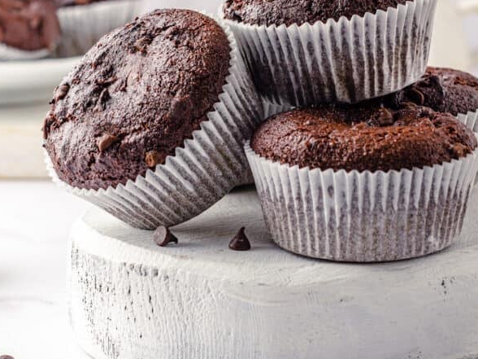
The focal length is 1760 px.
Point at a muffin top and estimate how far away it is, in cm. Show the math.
Position in the image: (363, 137)
Edges: (253, 137), (475, 139)
Apparent span = sqrt((475 - 253)^2 + (139 - 137)^2) = 222 px
Actual span: about 6.8 cm
Depth = focal length * actual span / apparent span = 1760 * 6.8 / 222 = 53.9 cm
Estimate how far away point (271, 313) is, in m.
0.531
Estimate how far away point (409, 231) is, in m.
0.539
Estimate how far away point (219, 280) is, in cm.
53.4
